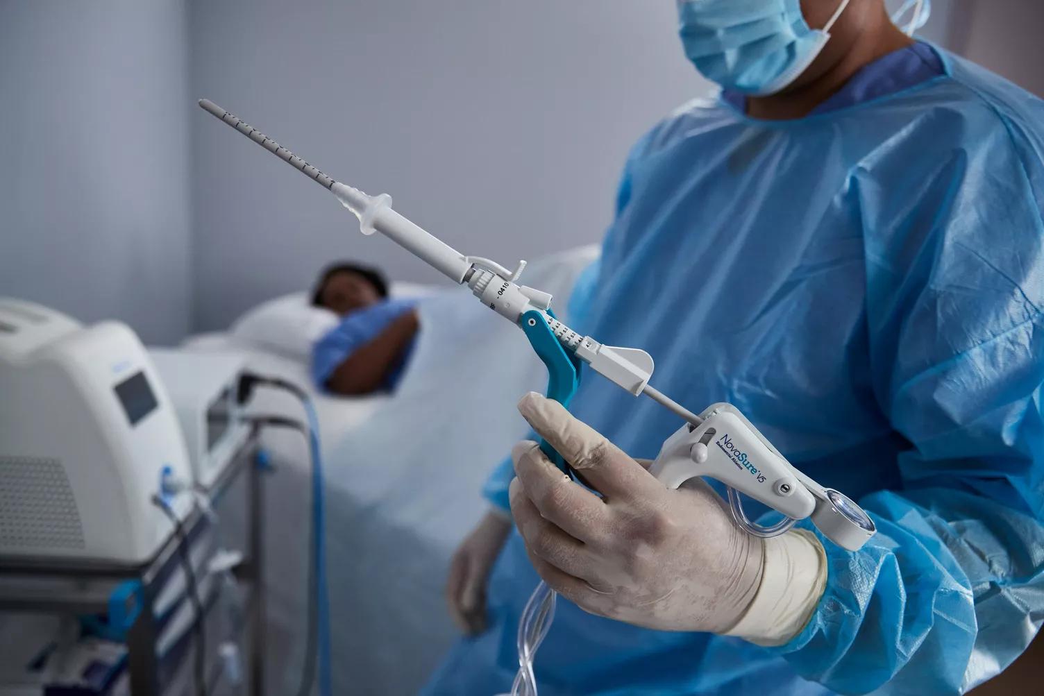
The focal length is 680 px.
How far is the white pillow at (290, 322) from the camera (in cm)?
199.7
